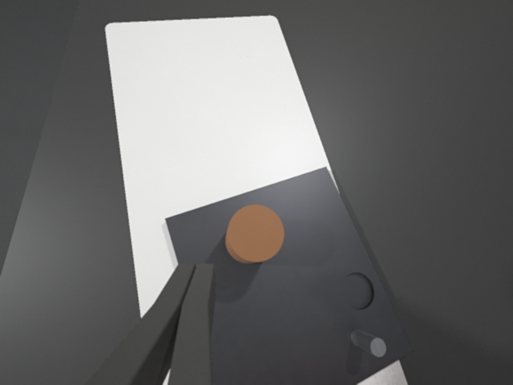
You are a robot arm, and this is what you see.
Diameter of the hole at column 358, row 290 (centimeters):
3.1
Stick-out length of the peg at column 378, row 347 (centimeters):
2.8
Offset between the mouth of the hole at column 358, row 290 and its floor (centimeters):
0.4
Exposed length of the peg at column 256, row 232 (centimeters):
4.7
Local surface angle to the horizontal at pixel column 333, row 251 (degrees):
0
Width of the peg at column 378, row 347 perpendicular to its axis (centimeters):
1.2
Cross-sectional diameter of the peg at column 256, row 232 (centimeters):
4.1
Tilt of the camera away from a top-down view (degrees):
19
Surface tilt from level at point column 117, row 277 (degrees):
0
